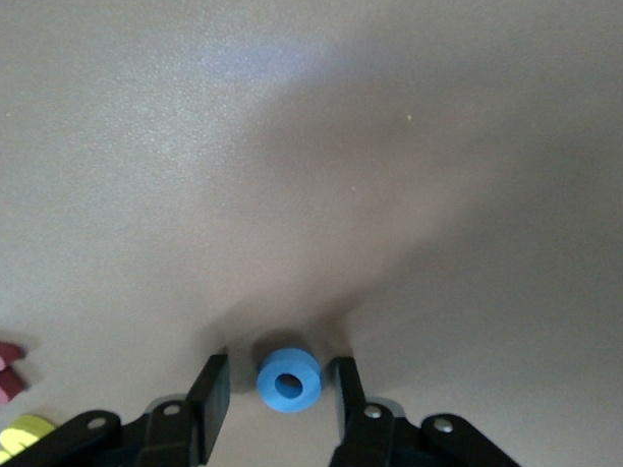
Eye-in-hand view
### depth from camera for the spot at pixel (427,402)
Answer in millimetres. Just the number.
157

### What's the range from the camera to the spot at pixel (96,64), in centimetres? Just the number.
12.8

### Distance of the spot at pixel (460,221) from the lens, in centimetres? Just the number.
13.6

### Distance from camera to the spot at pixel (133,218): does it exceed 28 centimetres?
no

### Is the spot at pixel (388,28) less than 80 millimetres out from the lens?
no

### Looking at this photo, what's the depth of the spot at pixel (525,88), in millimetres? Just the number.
123

